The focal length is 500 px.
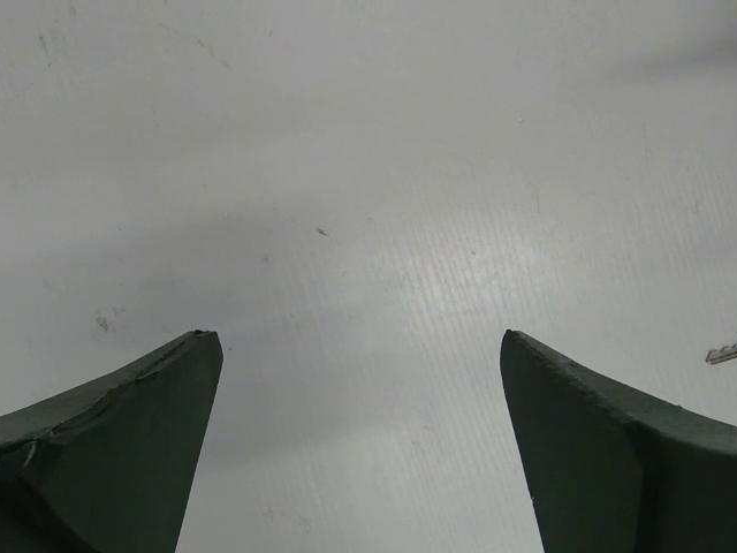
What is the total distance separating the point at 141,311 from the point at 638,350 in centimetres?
28.7

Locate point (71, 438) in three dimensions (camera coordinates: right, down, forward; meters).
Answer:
(-0.045, 0.025, 0.075)

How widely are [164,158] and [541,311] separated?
0.23m

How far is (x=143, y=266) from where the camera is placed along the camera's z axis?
0.913 feet

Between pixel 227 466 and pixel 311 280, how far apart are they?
116 mm

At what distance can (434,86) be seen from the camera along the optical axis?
0.28 m

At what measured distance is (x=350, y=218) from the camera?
11.16 inches

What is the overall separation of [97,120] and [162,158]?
1.66 inches

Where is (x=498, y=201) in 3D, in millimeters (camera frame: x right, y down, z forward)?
(74, -43, 287)

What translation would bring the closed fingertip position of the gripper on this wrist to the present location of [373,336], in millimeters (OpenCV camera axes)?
(6, 15, 136)

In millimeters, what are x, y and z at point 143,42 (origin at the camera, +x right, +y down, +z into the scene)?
(-126, -131, 277)

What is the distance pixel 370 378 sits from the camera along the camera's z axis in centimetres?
28.5

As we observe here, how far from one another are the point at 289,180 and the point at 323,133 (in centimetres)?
3.3

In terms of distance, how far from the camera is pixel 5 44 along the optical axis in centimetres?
27.3

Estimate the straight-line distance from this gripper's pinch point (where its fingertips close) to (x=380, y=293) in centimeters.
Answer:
13.6

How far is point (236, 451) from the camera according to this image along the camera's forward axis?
11.10 inches

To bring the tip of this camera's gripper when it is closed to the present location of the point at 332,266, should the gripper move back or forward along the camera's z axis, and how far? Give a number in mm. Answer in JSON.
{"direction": "forward", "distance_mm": 134}

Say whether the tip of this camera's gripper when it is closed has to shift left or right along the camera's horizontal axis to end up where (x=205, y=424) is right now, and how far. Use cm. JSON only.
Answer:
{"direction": "left", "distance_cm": 4.2}

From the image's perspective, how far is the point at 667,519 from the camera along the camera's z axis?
6.8 cm

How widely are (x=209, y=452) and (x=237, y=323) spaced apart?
2.96 inches

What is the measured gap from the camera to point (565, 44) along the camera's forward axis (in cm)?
28.8

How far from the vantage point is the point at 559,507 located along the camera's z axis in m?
0.10
